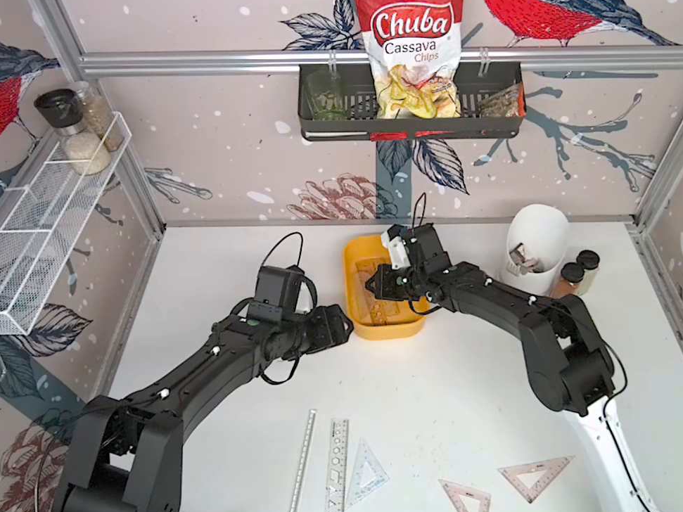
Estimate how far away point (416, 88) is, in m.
0.879
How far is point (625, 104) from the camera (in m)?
1.075
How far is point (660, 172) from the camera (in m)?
1.169
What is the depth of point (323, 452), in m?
0.881
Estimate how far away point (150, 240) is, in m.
1.260
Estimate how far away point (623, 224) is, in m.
1.237
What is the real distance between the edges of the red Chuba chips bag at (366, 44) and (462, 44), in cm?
15.9
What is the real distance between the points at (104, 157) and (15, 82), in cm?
16.7
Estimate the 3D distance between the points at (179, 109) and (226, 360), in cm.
67.1
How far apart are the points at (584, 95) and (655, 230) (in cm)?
42.2
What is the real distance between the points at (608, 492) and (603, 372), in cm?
15.4
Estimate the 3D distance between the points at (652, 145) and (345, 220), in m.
0.730
